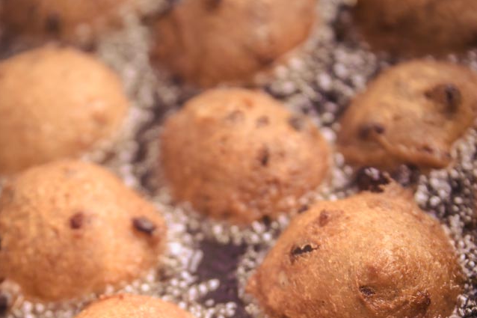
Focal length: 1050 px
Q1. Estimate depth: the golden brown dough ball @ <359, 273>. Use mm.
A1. Seen from the camera, the golden brown dough ball @ <359, 273> lies at a depth of 325 mm.

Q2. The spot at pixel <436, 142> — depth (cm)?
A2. The z-distance from the camera to the spot at pixel <436, 142> is 36.3 cm.

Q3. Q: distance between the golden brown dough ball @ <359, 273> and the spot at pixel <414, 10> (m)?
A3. A string stretched from the golden brown dough ball @ <359, 273> to the spot at pixel <414, 10> would measure 0.123 m.

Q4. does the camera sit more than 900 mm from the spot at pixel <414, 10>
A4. Nope.

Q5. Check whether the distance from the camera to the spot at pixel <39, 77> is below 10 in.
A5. Nope.

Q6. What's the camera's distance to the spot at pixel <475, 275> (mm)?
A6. From the lens, the spot at pixel <475, 275> is about 344 mm away.

